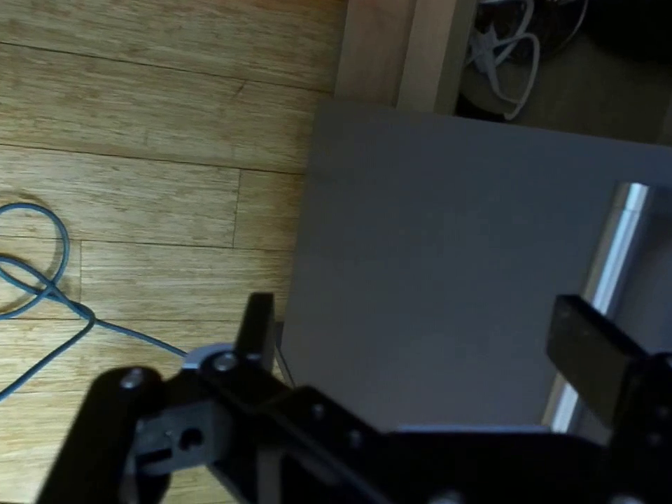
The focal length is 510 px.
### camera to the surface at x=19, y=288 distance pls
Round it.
79 cm

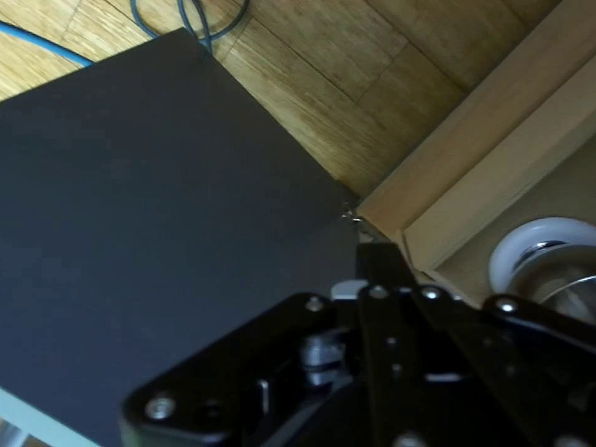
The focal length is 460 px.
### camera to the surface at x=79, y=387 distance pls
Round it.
22 cm

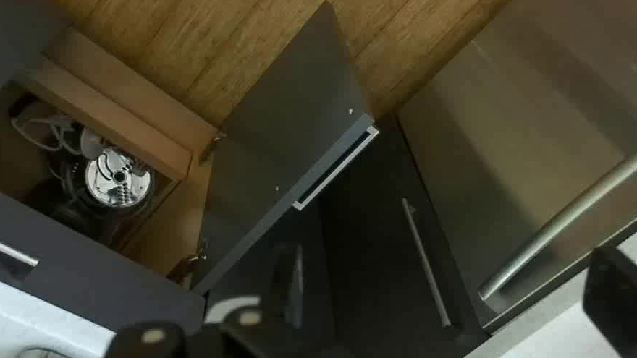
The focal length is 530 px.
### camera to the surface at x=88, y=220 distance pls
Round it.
128 cm

